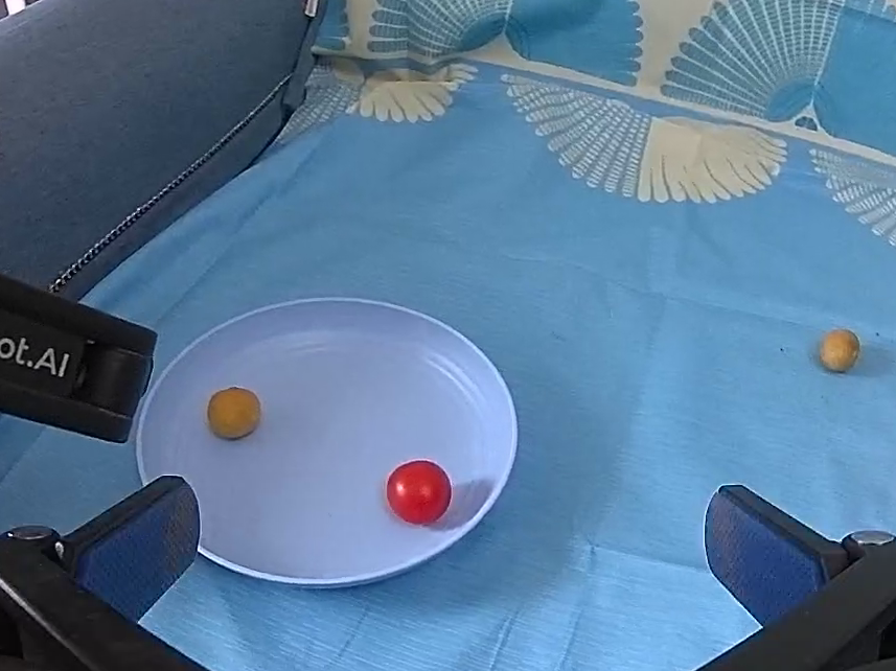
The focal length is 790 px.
Q: the red fruit at pixel (418, 491), width
Answer in centimetres.
A: Approx. 3.0 centimetres.
Q: Work out how far the red fruit at pixel (418, 491) is from the blue cushion at pixel (134, 91). Answer in centimetres.
A: Approx. 34.1 centimetres.
